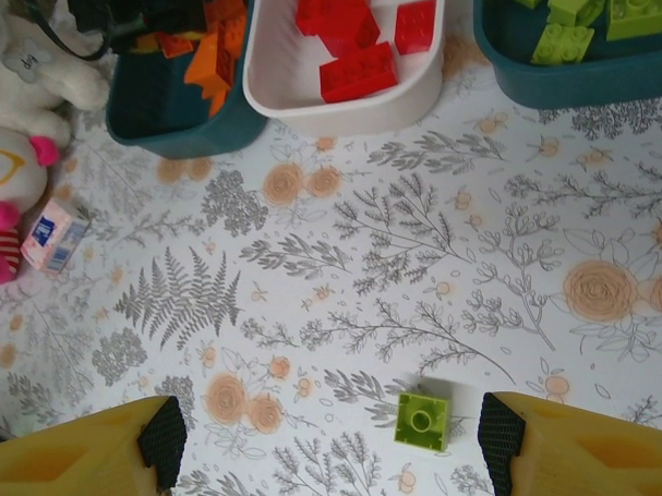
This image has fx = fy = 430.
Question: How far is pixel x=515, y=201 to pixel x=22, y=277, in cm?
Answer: 56.1 cm

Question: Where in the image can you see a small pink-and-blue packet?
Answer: x=55, y=236

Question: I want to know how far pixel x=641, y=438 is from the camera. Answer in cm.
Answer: 6.9 cm

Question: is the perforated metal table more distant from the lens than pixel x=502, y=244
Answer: not in this picture

